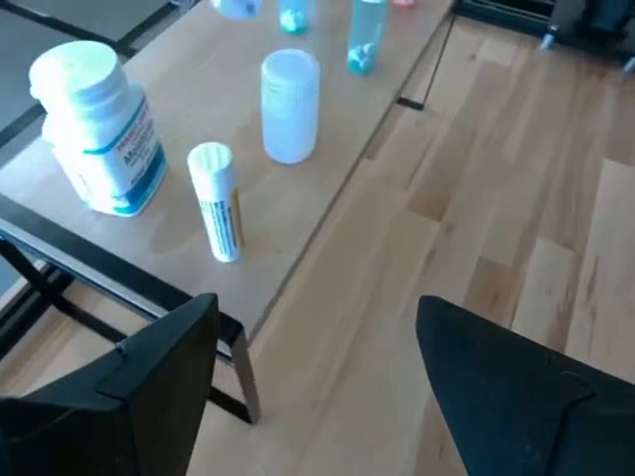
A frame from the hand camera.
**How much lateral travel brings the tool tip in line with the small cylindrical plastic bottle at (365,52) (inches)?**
1.8 in to the right

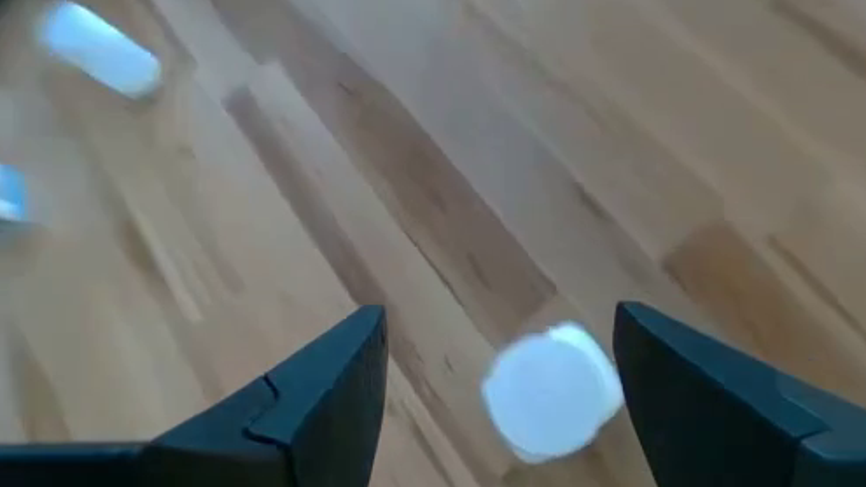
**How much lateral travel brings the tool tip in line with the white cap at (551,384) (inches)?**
0.8 in to the right

